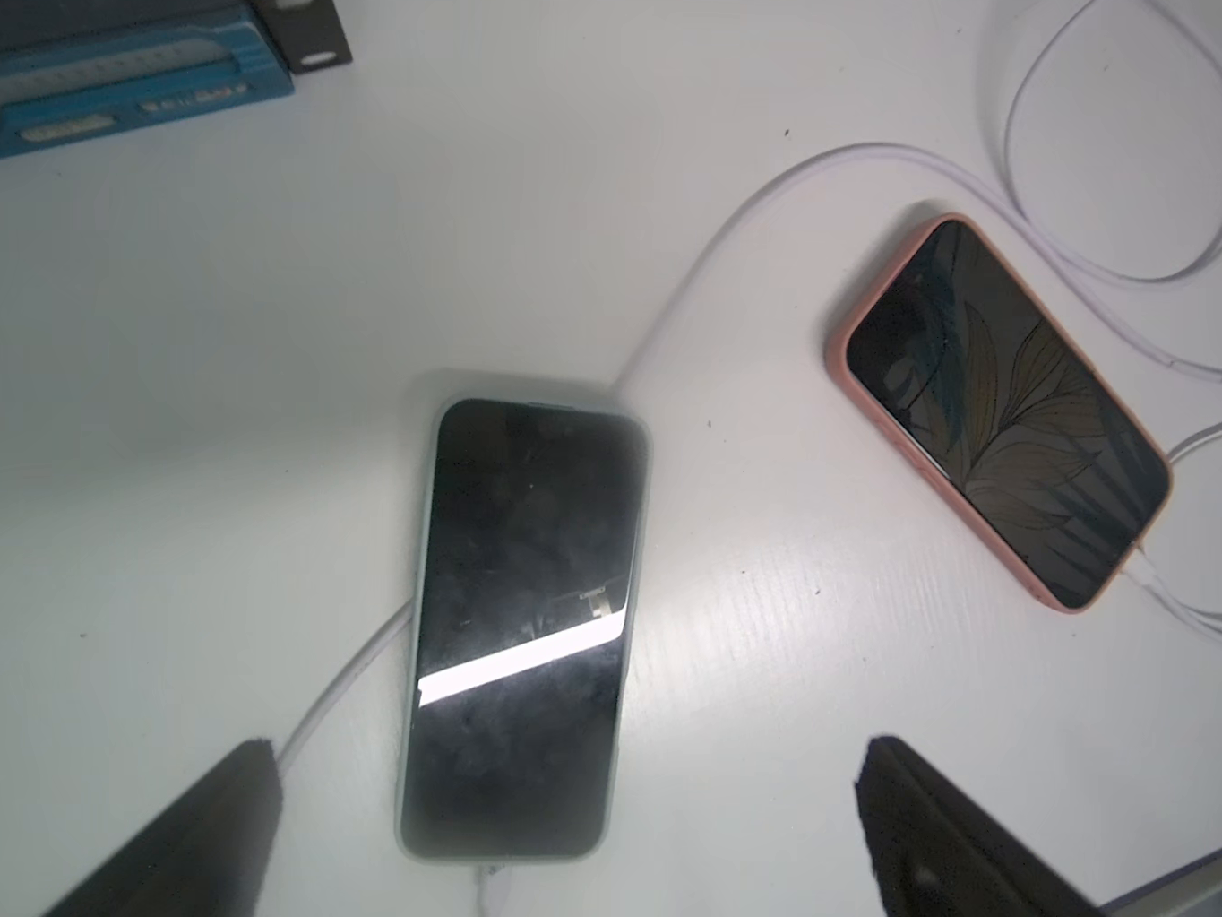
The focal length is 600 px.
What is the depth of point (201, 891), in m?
0.076
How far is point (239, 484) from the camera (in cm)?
19.5
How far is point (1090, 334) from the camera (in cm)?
24.4
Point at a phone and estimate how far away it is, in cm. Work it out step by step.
Position in the image: (953, 362)
Edges: (880, 277), (1132, 549)
Apparent size = sqrt((1132 - 880)^2 + (549 - 277)^2) = 371 px
True size: about 14.8 cm
Depth = focal length * true size / apparent size = 600 * 14.8 / 371 = 23.9 cm
